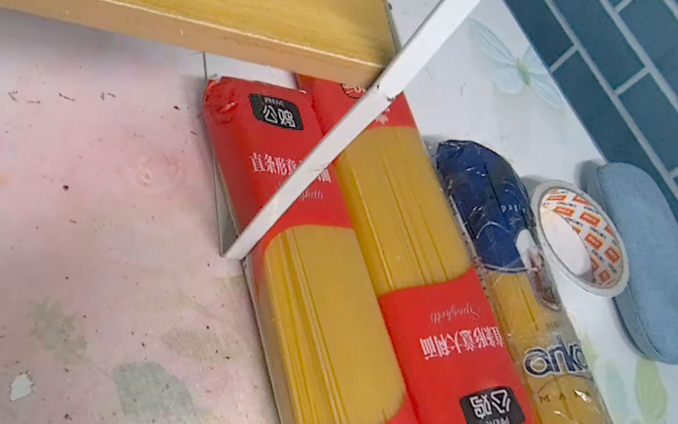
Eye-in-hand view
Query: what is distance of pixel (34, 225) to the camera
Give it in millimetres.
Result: Roughly 278 millimetres from the viewpoint.
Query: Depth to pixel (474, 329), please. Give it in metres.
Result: 0.361 metres.
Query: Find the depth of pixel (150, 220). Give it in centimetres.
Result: That's 31.5 centimetres.
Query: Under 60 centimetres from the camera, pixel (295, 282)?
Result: yep
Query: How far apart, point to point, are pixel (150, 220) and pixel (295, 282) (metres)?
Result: 0.090 metres or so.
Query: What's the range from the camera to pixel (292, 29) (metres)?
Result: Roughly 0.197 metres from the viewpoint.
